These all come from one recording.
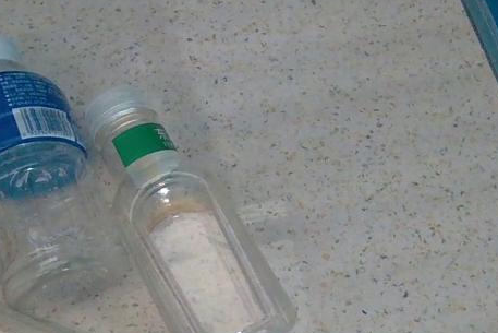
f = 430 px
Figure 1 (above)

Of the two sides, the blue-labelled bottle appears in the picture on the left.
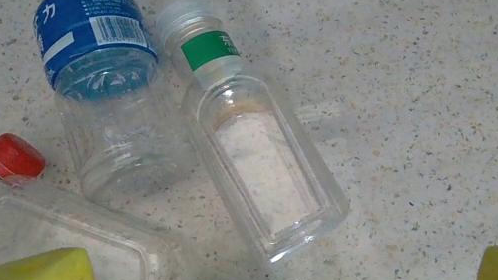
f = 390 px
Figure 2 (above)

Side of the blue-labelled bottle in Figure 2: left.
